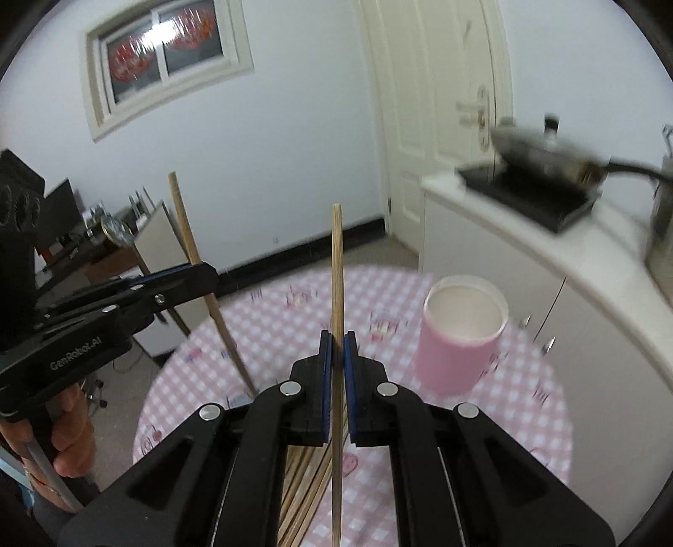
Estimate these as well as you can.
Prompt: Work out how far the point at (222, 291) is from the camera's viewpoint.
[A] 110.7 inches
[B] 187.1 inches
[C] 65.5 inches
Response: [C]

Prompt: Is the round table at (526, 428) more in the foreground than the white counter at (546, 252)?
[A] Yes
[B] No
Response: [A]

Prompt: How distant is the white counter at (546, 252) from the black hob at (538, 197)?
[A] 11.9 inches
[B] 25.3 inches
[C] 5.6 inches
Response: [C]

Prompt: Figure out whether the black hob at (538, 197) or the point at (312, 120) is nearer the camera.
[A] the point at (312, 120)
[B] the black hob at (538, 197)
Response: [B]

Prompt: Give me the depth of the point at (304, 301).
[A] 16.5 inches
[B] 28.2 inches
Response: [A]

